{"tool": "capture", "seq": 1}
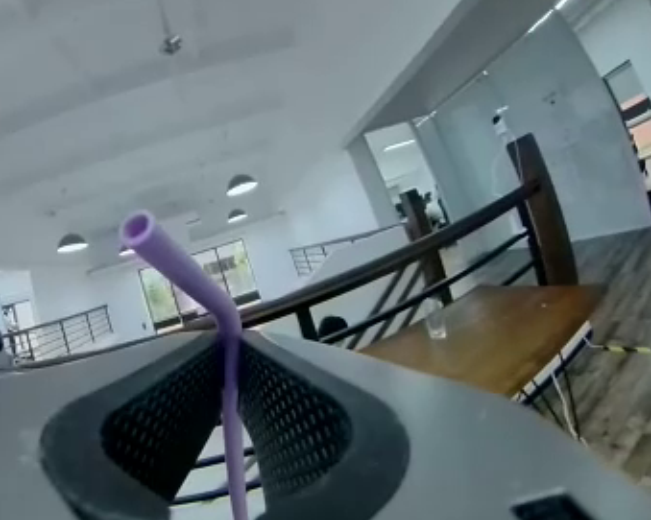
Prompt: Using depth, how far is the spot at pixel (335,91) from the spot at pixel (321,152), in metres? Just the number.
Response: 1.19

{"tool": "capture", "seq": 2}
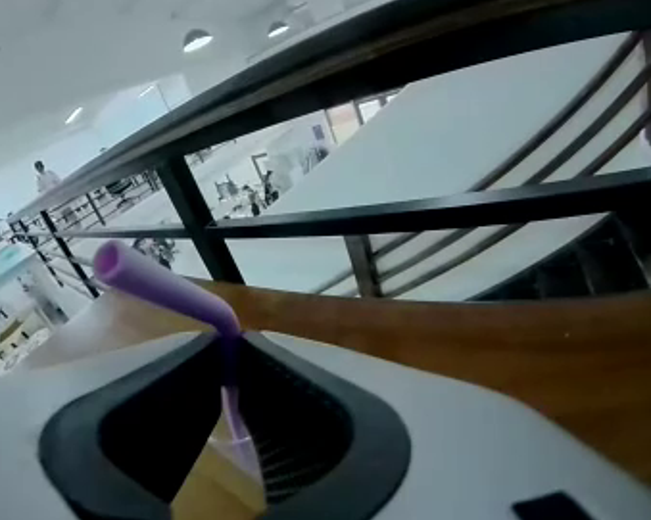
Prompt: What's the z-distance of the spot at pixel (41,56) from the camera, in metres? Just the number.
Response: 2.14

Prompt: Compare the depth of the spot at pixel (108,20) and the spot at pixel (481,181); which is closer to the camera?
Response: spot at pixel (481,181)

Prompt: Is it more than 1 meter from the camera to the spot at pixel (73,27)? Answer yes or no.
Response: yes

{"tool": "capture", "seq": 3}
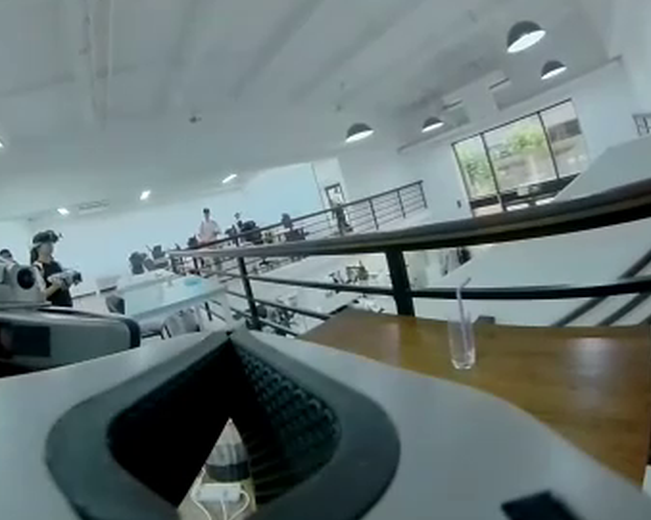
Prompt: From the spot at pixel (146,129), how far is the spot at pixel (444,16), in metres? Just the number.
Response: 5.54

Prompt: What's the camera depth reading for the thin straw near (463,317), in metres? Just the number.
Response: 0.69

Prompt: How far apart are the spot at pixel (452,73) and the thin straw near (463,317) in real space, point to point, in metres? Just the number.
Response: 7.41

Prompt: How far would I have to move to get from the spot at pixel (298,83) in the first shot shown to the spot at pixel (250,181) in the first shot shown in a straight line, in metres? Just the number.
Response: 1.75

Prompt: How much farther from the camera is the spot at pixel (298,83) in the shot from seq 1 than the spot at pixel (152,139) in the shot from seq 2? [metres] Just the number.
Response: 3.45

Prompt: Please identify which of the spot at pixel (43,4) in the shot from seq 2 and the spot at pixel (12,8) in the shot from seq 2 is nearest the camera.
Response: spot at pixel (12,8) in the shot from seq 2

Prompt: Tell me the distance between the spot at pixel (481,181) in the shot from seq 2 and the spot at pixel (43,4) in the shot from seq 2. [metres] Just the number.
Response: 5.41

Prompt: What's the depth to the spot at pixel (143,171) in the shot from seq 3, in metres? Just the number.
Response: 4.13

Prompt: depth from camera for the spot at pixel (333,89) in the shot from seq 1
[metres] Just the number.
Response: 3.16

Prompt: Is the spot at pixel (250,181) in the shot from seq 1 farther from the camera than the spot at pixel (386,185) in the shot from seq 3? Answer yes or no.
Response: no

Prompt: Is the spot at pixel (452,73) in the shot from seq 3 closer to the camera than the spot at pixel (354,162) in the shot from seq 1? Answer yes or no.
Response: no

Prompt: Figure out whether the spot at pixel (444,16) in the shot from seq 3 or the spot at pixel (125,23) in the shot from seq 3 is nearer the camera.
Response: spot at pixel (125,23) in the shot from seq 3

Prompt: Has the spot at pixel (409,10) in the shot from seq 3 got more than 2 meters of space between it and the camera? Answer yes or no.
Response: yes

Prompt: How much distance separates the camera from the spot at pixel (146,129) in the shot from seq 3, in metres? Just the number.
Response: 3.94

